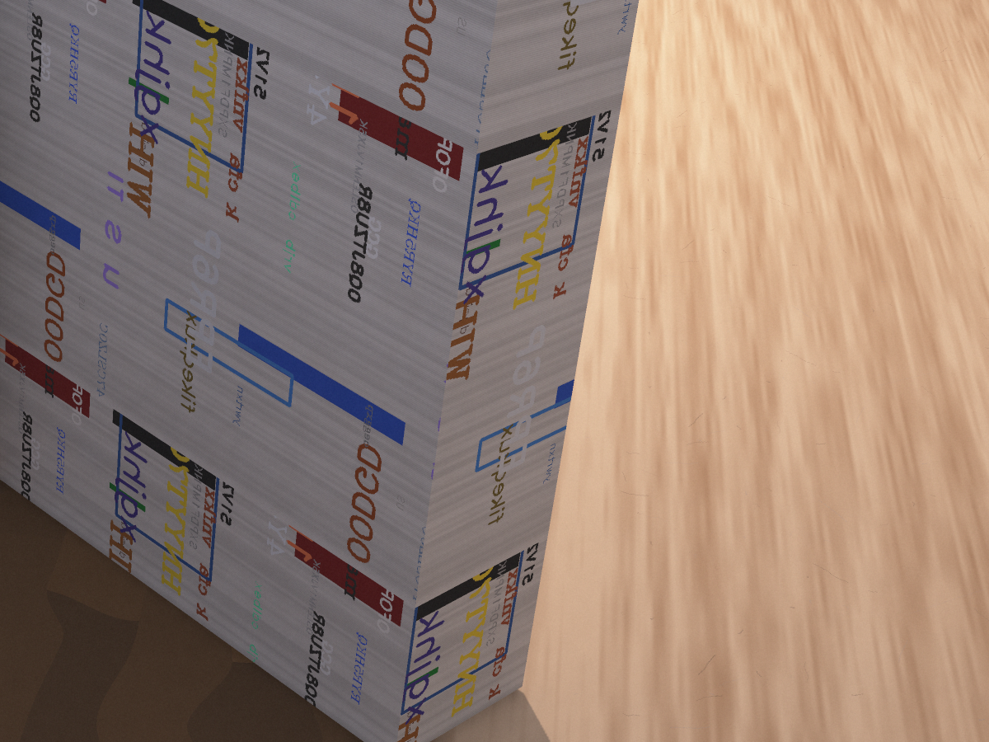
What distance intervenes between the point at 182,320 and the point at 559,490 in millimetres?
184

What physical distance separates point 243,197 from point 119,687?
15.3 cm

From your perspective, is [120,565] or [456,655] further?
[120,565]

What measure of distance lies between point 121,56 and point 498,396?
0.477 ft

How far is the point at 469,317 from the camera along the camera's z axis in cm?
54.0

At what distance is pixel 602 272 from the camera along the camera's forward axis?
0.90 m

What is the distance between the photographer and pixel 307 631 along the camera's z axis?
615 mm

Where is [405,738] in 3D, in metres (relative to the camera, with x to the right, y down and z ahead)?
(-0.026, 0.105, 0.605)

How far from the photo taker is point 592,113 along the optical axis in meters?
0.54

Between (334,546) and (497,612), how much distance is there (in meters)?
0.05

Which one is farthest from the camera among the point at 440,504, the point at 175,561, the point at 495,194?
the point at 175,561

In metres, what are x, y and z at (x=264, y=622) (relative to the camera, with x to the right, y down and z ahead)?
(-0.068, 0.074, 0.629)

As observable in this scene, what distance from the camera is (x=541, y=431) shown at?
591 millimetres

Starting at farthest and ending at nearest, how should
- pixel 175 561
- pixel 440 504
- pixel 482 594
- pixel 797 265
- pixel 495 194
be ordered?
1. pixel 797 265
2. pixel 175 561
3. pixel 482 594
4. pixel 440 504
5. pixel 495 194

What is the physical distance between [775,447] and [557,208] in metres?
0.27

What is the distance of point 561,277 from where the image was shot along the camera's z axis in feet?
1.85

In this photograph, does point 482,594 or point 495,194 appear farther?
point 482,594

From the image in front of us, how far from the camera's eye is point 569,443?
776 mm

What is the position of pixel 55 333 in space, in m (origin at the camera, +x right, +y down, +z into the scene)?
(-0.136, -0.012, 0.658)

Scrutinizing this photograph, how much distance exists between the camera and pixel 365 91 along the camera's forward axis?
0.53 m

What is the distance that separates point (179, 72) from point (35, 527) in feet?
0.59

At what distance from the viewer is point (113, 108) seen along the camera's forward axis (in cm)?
60.5
